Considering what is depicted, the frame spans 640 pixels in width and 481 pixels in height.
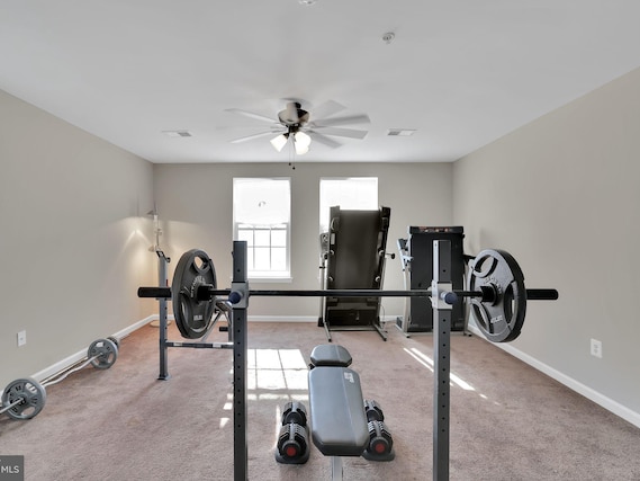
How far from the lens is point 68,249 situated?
2.88 meters

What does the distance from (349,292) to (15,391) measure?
2420 mm

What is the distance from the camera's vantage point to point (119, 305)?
3.69 meters

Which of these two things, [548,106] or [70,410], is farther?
[548,106]

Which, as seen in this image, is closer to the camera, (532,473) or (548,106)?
(532,473)

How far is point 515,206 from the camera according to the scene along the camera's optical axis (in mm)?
3343

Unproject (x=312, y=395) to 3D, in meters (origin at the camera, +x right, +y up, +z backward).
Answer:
(-0.04, -0.68, -1.37)

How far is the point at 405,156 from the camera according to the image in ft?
14.0

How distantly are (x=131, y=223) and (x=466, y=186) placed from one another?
451 centimetres

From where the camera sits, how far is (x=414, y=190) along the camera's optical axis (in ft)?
15.3

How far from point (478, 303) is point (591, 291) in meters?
1.77

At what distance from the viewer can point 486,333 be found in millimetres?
1384

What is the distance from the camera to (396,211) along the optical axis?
4.64m

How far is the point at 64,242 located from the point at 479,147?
15.4 feet

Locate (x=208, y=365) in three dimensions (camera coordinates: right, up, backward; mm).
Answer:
(-1105, -1232, -3012)

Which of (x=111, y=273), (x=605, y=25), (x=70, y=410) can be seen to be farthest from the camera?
(x=111, y=273)

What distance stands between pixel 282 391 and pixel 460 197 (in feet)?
11.6

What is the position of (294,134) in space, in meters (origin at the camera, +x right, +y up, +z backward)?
(-0.23, 0.92, -2.70)

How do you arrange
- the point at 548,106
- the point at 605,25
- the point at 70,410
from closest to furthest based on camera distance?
the point at 605,25, the point at 70,410, the point at 548,106

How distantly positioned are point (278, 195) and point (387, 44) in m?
3.06

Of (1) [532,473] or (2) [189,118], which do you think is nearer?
(1) [532,473]

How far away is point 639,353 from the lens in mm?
2153

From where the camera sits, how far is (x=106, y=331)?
3.44m
